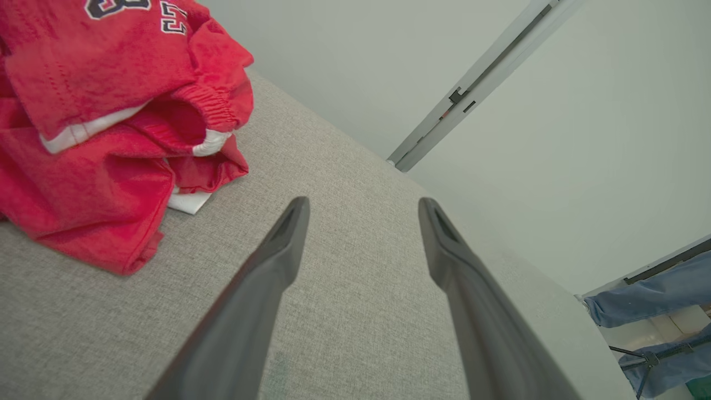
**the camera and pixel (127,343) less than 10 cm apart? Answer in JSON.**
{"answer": false}

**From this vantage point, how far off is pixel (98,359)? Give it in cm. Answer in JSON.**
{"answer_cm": 12.5}

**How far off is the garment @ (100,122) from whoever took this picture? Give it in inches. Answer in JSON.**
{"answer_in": 5.1}

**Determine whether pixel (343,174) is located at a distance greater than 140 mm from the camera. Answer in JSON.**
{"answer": true}

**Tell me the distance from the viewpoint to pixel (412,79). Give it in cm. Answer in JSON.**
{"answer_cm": 64.1}

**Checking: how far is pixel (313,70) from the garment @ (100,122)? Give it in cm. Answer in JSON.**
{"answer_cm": 57.6}

